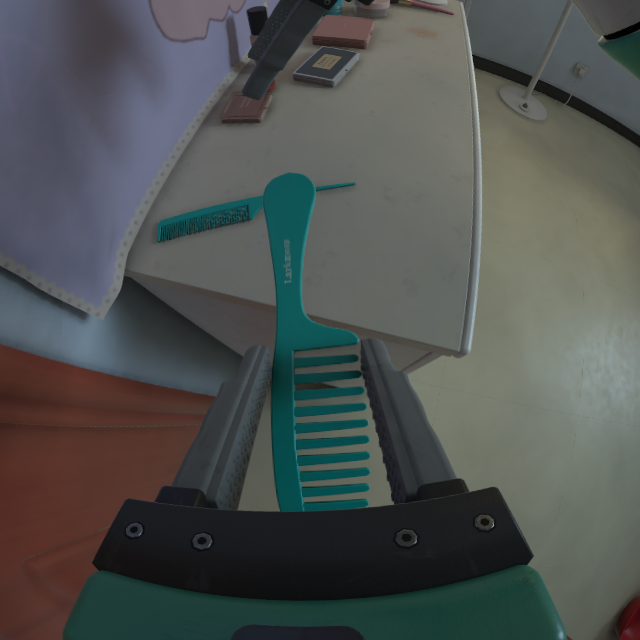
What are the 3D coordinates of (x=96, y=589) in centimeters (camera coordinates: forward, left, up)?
(3.3, 3.8, -4.6)

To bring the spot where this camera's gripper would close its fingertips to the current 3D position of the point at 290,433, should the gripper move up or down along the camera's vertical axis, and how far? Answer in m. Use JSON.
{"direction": "down", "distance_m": 0.038}

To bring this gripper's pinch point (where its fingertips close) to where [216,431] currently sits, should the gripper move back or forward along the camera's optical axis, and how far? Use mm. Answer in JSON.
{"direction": "back", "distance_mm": 70}

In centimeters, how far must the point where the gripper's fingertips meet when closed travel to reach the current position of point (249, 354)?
3.4

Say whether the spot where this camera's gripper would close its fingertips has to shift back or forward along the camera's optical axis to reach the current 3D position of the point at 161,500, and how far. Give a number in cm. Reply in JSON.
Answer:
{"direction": "back", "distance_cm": 10.2}

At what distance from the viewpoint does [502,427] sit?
0.940 meters

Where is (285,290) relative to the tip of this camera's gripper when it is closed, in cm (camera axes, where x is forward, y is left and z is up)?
(1.1, 1.6, 3.5)

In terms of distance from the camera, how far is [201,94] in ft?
1.140

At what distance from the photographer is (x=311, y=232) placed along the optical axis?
306 mm

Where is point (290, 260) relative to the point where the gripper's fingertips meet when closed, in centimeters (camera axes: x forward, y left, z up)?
(1.6, 1.4, 5.2)

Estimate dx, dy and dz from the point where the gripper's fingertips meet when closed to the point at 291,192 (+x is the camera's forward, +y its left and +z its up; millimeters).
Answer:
(29, 16, 99)

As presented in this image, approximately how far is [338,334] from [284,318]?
30 millimetres

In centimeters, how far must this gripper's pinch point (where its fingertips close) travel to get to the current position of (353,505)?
7.9

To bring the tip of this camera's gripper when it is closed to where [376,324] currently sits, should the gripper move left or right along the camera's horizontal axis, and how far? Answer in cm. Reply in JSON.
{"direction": "right", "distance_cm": 5.1}

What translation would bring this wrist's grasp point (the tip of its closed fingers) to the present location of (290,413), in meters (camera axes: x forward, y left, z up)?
(-0.008, 0.012, -0.028)

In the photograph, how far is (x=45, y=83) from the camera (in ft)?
0.436

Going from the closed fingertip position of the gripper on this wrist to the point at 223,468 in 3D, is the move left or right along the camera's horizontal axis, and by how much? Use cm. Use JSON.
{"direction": "left", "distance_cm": 2.4}

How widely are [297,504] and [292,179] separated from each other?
19.1 centimetres

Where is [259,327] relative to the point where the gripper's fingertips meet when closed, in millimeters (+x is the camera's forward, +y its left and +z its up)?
(259, 77, 9)
